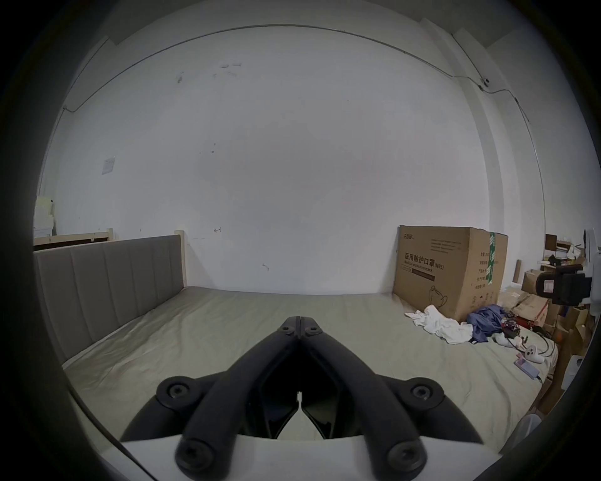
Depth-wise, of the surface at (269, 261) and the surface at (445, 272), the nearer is the surface at (445, 272).
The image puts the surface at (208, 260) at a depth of 110cm.
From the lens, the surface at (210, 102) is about 100cm away.
